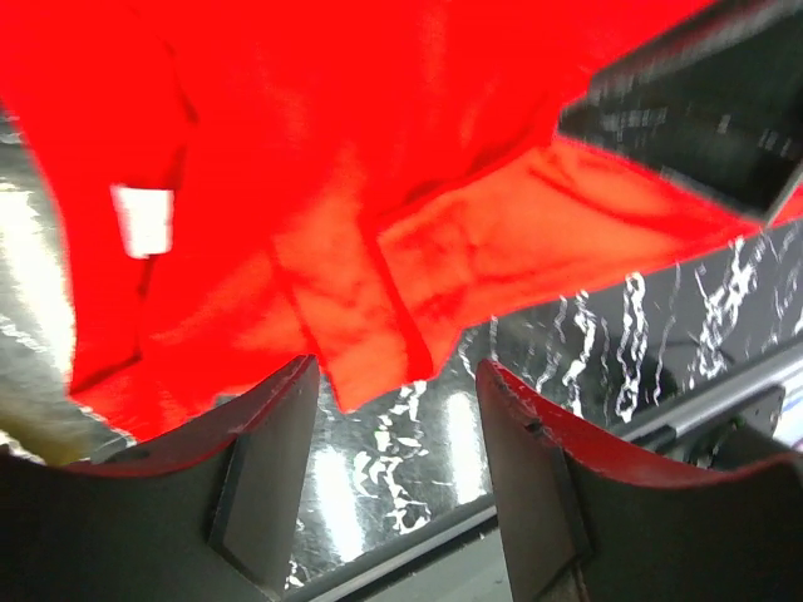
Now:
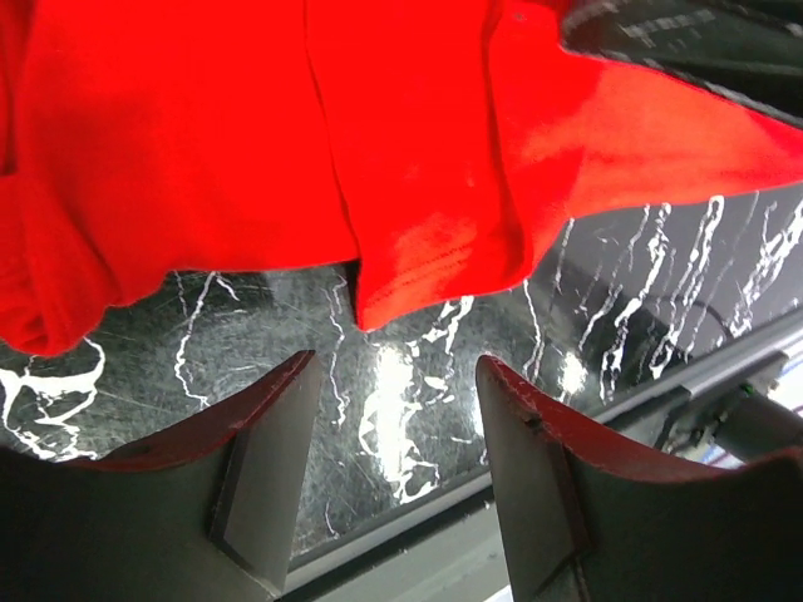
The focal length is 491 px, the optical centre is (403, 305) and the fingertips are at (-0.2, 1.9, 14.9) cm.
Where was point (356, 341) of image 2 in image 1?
[342, 420]
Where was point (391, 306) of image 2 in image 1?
[358, 393]
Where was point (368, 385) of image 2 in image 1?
[356, 447]
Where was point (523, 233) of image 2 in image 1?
[426, 344]
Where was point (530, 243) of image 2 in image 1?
[432, 350]
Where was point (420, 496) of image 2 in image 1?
[417, 528]
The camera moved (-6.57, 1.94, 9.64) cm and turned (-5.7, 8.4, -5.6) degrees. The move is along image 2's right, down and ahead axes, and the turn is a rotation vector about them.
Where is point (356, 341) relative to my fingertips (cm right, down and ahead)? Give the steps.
Same point in image 1: (342, 420)
Lens distortion: small
Corrected for the turn = (342, 420) rotated by (5.7, -8.4, 5.6) degrees = (260, 362)
Shift in x = 260 - 356 = -96 px
Pixels from centre = 260 - 403 = -143 px
Depth = (focal length * move right - pixels from centre * move ahead) / shift = (491 * (-6.57) - (-143) * 9.64) / (-96) = (-3225.87 - (-1378.52)) / (-96) = -1847.35 / (-96) = 19.2 cm
Right of the camera = (x - centre x) * depth / focal length = (356 - 403) * 19.2 / 491 = -1.8 cm
Down from the camera = (y - centre y) * depth / focal length = (341 - 305) * 19.2 / 491 = 1.4 cm
From the fingertips = (right, down, depth) - fingertips = (-1.8, 1.4, 19.2) - (-0.2, 1.9, 14.9) = (-1.6, -0.5, 4.3) cm
Between the fingers? no
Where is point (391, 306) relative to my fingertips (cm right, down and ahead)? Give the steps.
Same point in image 1: (358, 393)
Lens distortion: small
Corrected for the turn = (358, 393) rotated by (5.7, -8.4, 5.6) degrees = (279, 336)
Shift in x = 279 - 391 = -112 px
Pixels from centre = 279 - 403 = -124 px
Depth = (focal length * move right - pixels from centre * move ahead) / shift = (491 * (-6.57) - (-124) * 9.64) / (-112) = (-3225.87 - (-1195.36)) / (-112) = -2030.51 / (-112) = 18.1 cm
Right of the camera = (x - centre x) * depth / focal length = (391 - 403) * 18.1 / 491 = -0.4 cm
Down from the camera = (y - centre y) * depth / focal length = (306 - 305) * 18.1 / 491 = 0.0 cm
From the fingertips = (right, down, depth) - fingertips = (-0.4, 0.0, 18.1) - (-0.2, 1.9, 14.9) = (-0.2, -1.9, 3.2) cm
Between the fingers? no
